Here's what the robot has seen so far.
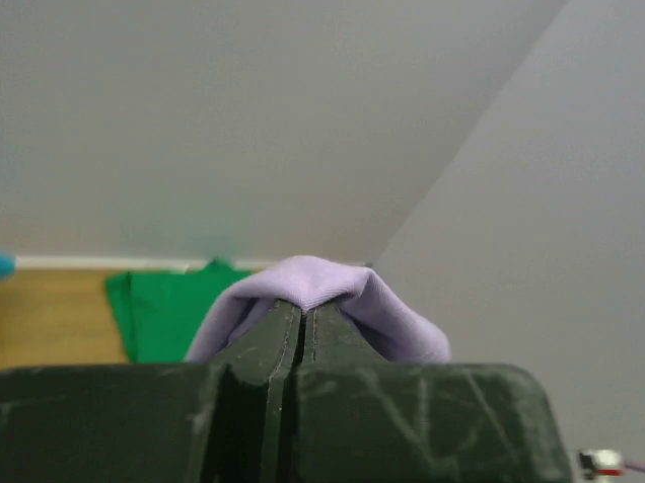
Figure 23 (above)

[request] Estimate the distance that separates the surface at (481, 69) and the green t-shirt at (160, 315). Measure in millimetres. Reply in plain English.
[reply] The real-world distance between the surface at (481, 69) and the green t-shirt at (160, 315) is approximately 684 mm.
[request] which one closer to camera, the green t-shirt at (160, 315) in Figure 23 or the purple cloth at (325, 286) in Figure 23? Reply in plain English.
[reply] Of the green t-shirt at (160, 315) in Figure 23 and the purple cloth at (325, 286) in Figure 23, the lower depth value goes to the purple cloth.
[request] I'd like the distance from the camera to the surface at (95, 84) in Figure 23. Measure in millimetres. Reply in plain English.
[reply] The surface at (95, 84) in Figure 23 appears at a camera distance of 492 mm.
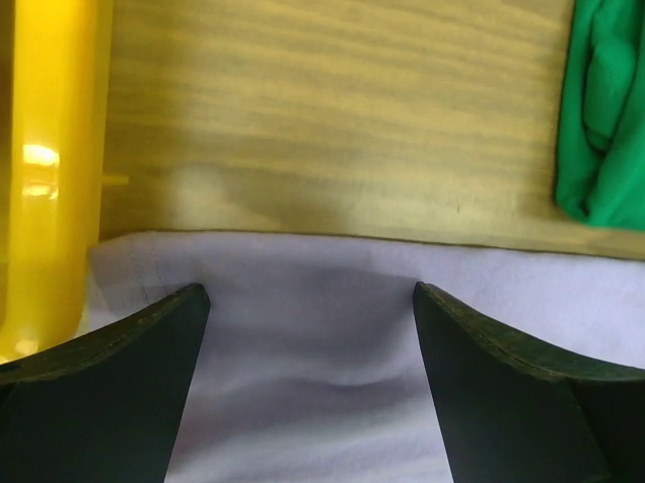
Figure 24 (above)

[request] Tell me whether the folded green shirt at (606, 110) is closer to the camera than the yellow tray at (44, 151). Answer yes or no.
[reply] no
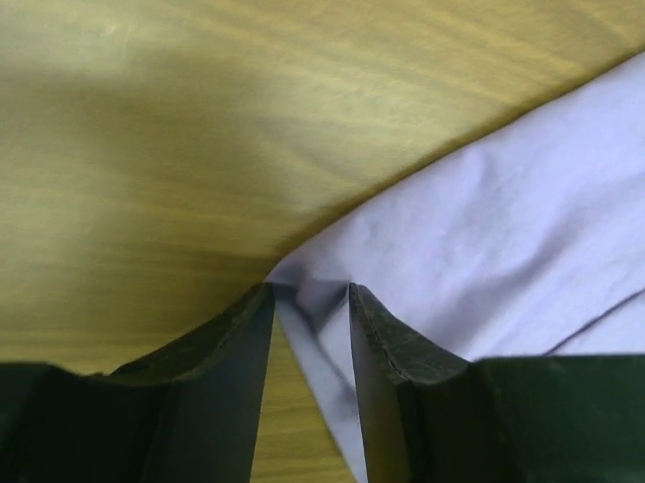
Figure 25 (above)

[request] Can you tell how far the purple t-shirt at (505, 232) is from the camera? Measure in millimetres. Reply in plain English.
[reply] As far as I can tell, the purple t-shirt at (505, 232) is 171 mm from the camera.
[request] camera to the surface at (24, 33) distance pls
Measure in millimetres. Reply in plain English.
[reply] From the lens, the surface at (24, 33) is about 102 mm away.
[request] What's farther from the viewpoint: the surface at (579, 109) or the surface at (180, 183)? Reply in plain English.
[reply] Checking the surface at (579, 109) against the surface at (180, 183), the farther from the camera turns out to be the surface at (579, 109).
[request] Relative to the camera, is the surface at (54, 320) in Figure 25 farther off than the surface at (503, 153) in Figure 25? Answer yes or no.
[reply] no
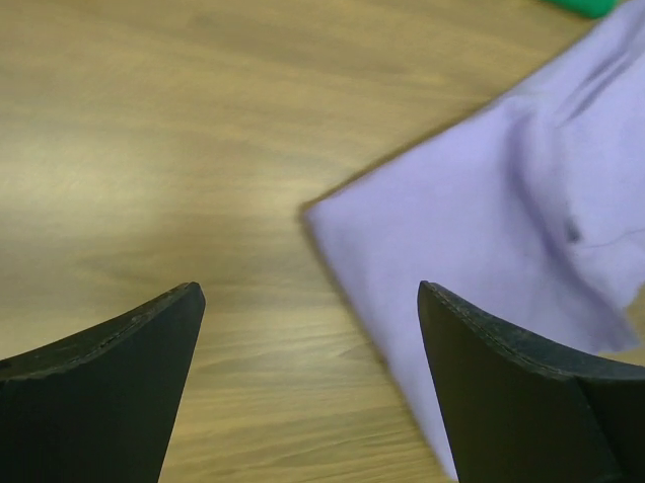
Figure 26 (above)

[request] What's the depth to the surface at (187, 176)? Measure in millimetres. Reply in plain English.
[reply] The surface at (187, 176) appears at a camera distance of 240 mm.
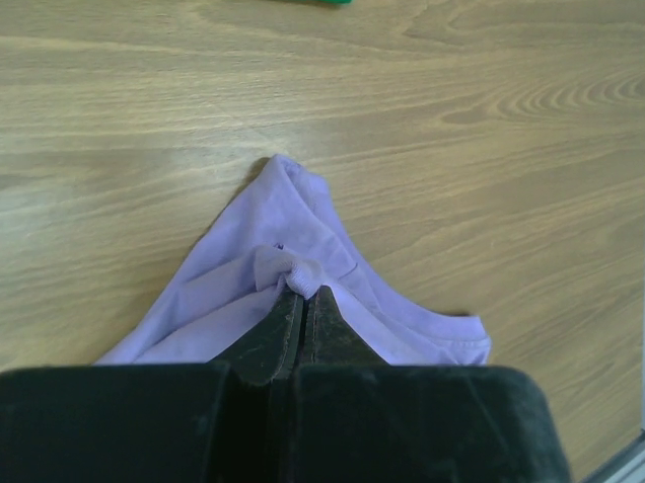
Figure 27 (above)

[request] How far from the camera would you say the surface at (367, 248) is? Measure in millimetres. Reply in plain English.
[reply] The depth at the surface at (367, 248) is 265 mm.
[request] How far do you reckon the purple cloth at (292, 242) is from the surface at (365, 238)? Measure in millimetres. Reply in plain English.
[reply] The direct distance between the purple cloth at (292, 242) and the surface at (365, 238) works out to 57 mm.
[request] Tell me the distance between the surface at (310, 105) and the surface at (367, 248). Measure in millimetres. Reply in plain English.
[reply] Measured in 3D, the distance from the surface at (310, 105) to the surface at (367, 248) is 97 mm.
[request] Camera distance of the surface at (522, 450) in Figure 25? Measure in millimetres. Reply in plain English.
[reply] Seen from the camera, the surface at (522, 450) in Figure 25 lies at a depth of 29 mm.
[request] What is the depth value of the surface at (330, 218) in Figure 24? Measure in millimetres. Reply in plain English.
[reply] In camera coordinates, the surface at (330, 218) in Figure 24 has a depth of 156 mm.
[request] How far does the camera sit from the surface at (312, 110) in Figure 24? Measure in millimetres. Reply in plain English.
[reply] Along the camera's viewing axis, the surface at (312, 110) in Figure 24 is 149 mm out.
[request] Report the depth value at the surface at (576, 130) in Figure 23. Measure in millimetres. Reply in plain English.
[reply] The surface at (576, 130) in Figure 23 sits 642 mm from the camera.
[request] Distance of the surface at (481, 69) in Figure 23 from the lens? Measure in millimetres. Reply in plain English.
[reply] The picture puts the surface at (481, 69) in Figure 23 at a depth of 694 mm.
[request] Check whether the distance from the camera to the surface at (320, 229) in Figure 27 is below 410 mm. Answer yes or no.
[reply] yes
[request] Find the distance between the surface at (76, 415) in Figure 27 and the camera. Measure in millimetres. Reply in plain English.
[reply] The distance between the lens and the surface at (76, 415) in Figure 27 is 31 mm.
